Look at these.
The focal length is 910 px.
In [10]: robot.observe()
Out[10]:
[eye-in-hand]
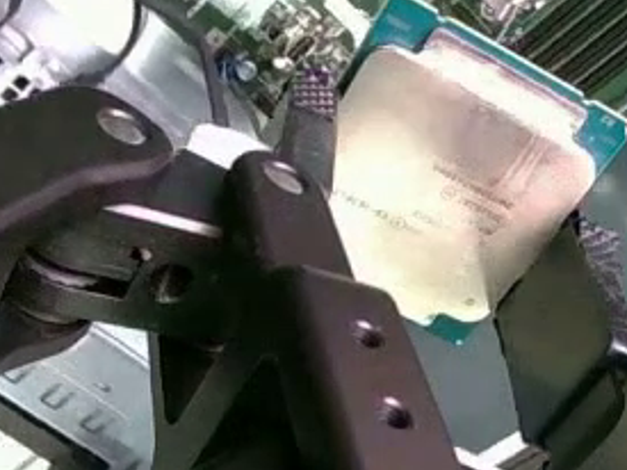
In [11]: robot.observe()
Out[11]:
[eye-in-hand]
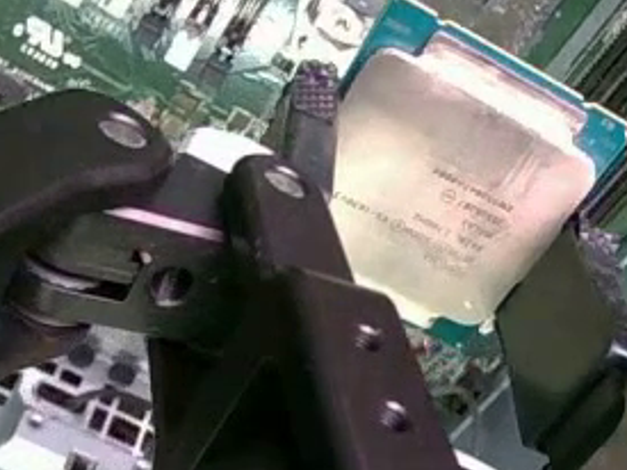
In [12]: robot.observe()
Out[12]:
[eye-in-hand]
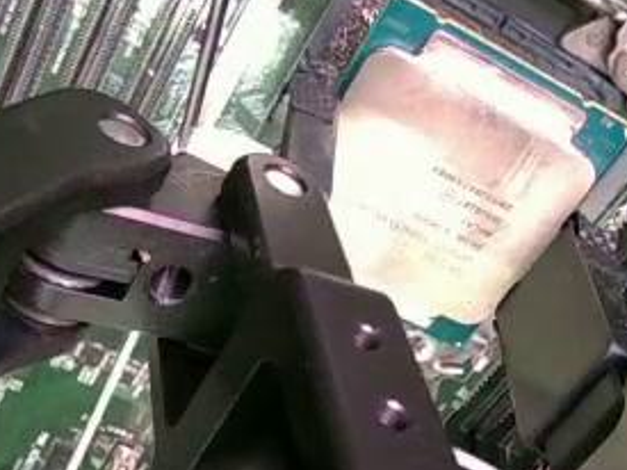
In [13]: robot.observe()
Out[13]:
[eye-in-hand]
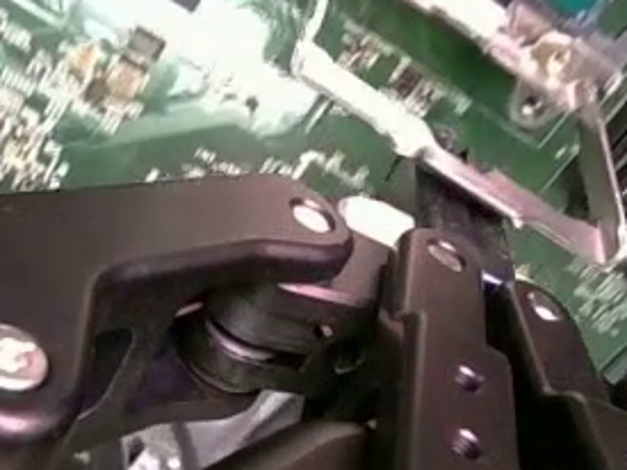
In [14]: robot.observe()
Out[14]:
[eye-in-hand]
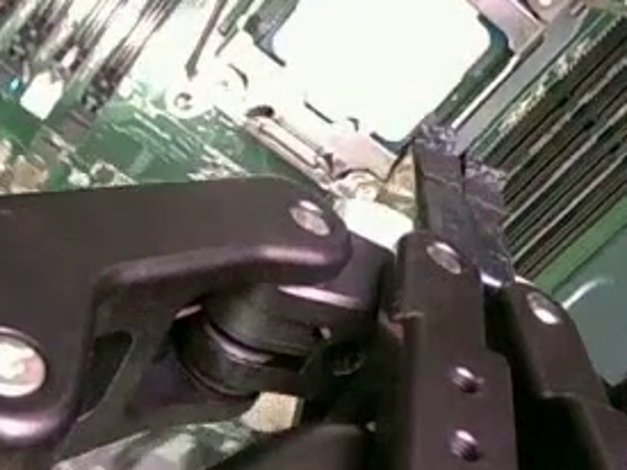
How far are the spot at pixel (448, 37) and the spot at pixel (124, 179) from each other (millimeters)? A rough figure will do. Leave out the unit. 97
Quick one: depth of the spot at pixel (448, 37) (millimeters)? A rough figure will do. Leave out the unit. 223
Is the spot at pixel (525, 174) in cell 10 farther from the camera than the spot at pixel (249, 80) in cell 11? No
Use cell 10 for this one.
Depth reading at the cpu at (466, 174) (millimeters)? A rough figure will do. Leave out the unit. 143
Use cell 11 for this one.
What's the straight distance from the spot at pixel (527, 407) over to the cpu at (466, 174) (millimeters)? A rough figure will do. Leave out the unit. 38
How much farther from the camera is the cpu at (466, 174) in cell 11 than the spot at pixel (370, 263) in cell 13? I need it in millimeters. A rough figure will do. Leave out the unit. 21
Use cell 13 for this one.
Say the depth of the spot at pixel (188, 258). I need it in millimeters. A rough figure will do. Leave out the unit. 96
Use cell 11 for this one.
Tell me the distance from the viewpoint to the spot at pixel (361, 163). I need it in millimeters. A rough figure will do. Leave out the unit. 145
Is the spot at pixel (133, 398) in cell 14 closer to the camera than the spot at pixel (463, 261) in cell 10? Yes
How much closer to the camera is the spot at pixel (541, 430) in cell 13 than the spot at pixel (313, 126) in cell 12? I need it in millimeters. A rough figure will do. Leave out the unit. 31
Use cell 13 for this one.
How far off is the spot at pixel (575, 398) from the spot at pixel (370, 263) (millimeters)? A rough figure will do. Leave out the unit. 36
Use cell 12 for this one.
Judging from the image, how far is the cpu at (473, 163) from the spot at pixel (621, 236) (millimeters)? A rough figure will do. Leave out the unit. 46
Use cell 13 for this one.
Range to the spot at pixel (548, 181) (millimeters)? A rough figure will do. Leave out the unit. 207
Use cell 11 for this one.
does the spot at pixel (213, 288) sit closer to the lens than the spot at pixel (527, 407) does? Yes
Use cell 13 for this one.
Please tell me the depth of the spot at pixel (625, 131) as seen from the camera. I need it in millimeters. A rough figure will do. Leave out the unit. 197
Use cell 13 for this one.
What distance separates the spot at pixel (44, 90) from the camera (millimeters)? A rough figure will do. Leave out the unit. 202
